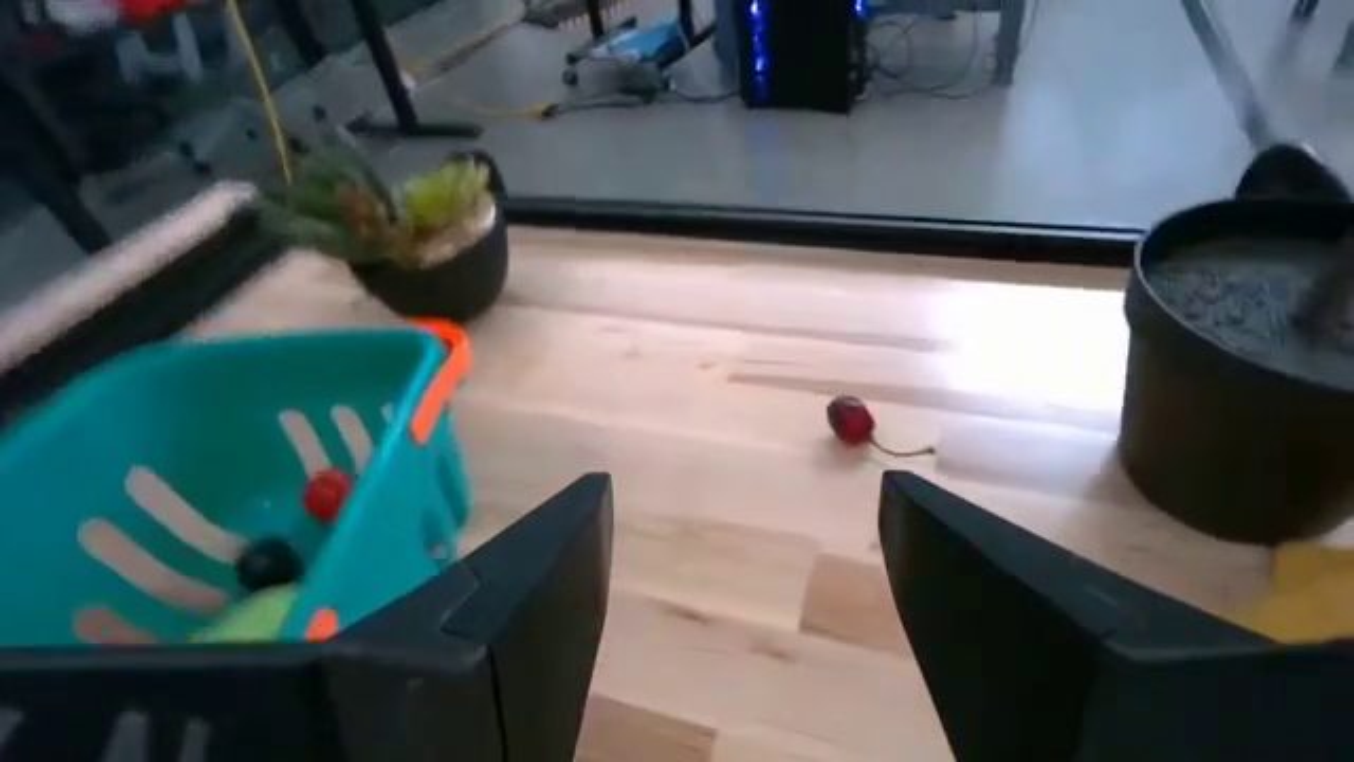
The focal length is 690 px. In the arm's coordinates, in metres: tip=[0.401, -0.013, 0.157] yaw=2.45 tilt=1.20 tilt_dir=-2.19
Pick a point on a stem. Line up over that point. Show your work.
Stem: pixel (900, 454)
Where the gripper would land: below the image
Gap right in the image ≈ 0.057 m
Gap up in the image ≈ 0.151 m
Image right, in the arm's axes = (cos(yaw), sin(yaw)) = (cos(2.45), sin(2.45)) = (-0.770, 0.638)
Image up, in the arm's axes = (-sin(yaw), cos(yaw)) = (-0.638, -0.770)
Move = gap right * image right + gap up * image up = 0.057 * (-0.770, 0.638) + 0.151 * (-0.638, -0.770) = (-0.140, -0.080) m
Target = tip + move = (0.401, -0.013) + (-0.140, -0.080) = (0.261, -0.093) m
Distance to move = sqrt((-0.140)^2 + (-0.080)^2) = 0.161 m
Lined up before moving (within 0.02 m)? 0.161 >= 0.02, so no
